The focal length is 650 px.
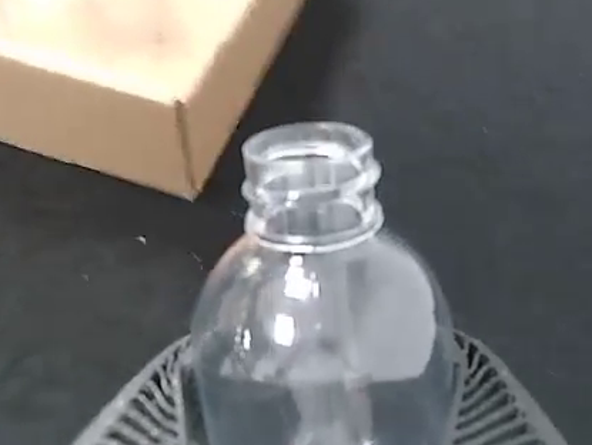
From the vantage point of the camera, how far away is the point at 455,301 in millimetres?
221

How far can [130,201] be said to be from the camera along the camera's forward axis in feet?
0.80

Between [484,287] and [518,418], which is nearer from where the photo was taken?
[518,418]

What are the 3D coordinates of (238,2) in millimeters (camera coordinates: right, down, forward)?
(-26, -103, 309)

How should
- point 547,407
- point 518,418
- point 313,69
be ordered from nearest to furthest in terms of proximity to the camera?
point 518,418 < point 547,407 < point 313,69

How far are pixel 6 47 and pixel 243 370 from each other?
14.4cm

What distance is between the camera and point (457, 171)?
0.25 metres

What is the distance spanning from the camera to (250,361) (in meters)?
0.12

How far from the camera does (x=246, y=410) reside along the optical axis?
12.5 cm

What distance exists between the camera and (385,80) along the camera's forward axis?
11.14 inches

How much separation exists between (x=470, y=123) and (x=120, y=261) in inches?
5.91

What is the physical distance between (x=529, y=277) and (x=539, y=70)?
0.362 ft

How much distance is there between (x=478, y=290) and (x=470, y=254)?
1.5 cm

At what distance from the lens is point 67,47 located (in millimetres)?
290

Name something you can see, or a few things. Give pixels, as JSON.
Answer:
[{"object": "open bottle", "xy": [314, 320]}]

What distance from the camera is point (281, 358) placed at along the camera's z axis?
4.82 inches

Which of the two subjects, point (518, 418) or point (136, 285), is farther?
point (136, 285)

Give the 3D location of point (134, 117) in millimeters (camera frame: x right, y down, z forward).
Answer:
(-51, -33, 211)
